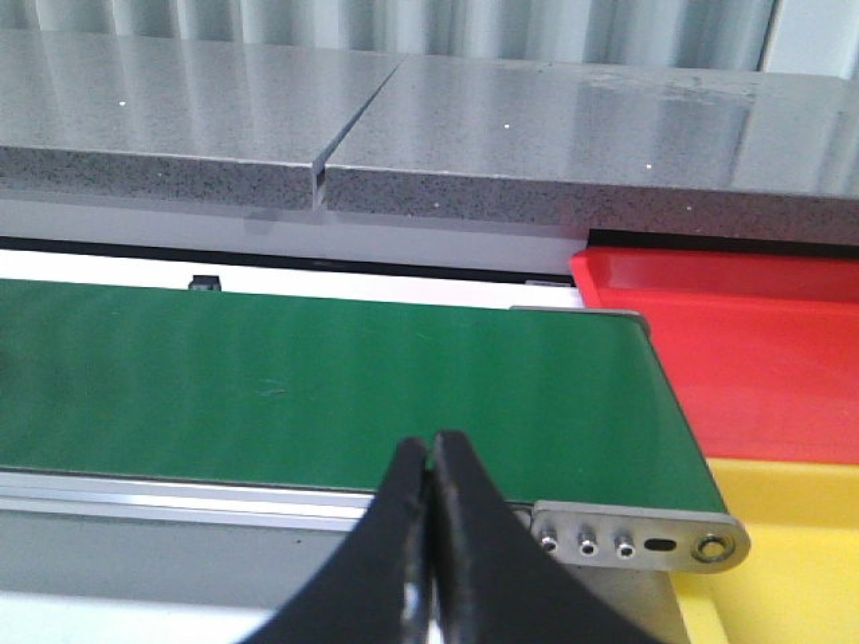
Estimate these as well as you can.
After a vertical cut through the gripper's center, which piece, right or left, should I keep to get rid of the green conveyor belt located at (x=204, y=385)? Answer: right
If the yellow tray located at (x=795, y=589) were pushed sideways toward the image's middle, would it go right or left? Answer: left
